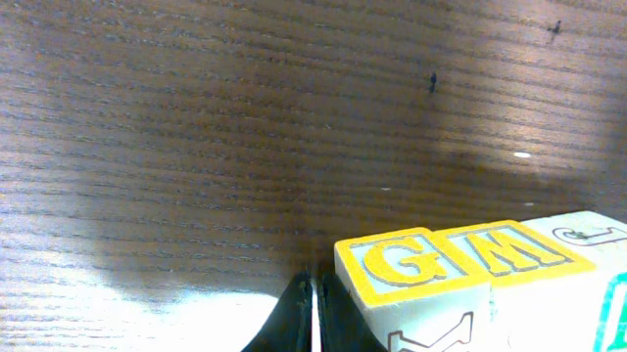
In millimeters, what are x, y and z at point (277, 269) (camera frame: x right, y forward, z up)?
(-11, 93, -27)

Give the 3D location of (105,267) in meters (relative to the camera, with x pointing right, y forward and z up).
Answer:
(-0.056, 0.083, -0.024)

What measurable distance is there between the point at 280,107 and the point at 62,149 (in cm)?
5.2

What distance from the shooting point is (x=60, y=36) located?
6.8cm

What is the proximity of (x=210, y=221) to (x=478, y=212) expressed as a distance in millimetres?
81

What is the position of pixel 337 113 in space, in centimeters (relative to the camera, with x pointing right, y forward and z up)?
(0.6, 8.3, 1.6)

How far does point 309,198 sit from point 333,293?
1.01 inches

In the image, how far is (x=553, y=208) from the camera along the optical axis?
0.10 meters

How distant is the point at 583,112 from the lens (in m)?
0.10

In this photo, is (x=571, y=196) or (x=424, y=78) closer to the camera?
(x=424, y=78)

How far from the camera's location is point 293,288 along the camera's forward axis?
0.261ft

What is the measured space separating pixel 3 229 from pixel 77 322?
0.03 metres

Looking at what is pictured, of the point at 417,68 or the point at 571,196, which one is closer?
the point at 417,68

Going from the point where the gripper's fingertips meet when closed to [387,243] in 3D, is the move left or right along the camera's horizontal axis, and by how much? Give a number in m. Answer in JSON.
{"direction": "right", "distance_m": 0.021}

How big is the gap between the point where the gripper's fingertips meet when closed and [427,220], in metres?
0.04

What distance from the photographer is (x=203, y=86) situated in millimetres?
75

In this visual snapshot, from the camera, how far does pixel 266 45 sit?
7.5cm

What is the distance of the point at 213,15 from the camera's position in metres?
0.07

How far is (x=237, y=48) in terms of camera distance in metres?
0.07

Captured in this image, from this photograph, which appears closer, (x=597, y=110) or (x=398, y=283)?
(x=398, y=283)

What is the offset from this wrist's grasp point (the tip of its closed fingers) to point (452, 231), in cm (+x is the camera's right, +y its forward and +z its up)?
(4.2, 0.1, 1.7)

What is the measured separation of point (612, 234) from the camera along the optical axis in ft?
0.30

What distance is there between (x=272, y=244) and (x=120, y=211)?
40mm

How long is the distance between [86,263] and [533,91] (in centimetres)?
13.2
